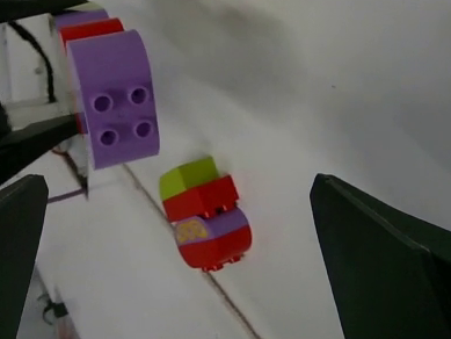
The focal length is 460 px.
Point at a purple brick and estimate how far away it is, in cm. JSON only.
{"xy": [110, 66], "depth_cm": 19.4}
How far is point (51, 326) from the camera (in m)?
1.474
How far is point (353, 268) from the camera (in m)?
0.115
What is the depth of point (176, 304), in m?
0.454
